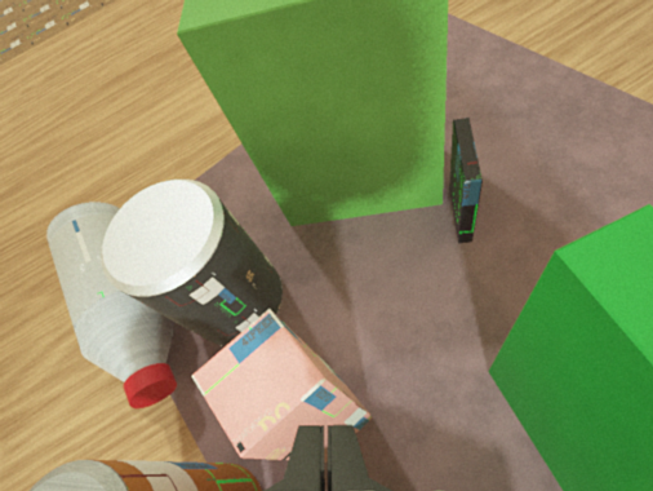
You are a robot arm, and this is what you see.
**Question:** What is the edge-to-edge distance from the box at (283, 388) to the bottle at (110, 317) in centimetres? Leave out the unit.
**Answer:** 7.4

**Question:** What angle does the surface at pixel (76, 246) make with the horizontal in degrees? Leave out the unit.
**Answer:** 3

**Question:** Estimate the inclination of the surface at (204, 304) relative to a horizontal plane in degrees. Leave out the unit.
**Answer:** 90

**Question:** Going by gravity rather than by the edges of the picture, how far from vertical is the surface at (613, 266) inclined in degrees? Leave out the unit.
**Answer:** 90

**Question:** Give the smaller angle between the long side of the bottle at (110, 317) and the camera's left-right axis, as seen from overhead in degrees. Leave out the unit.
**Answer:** 56

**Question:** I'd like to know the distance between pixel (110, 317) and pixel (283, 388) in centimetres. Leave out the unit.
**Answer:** 17.1

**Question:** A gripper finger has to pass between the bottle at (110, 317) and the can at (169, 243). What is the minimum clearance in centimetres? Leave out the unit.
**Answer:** 0.5

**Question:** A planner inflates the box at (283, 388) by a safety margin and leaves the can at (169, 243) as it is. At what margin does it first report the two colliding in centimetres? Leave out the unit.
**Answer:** 5.7

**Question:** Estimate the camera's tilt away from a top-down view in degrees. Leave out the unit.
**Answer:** 31

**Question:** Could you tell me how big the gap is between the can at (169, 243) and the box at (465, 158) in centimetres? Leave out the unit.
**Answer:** 13.4

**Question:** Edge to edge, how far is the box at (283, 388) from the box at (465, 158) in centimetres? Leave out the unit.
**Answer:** 12.8

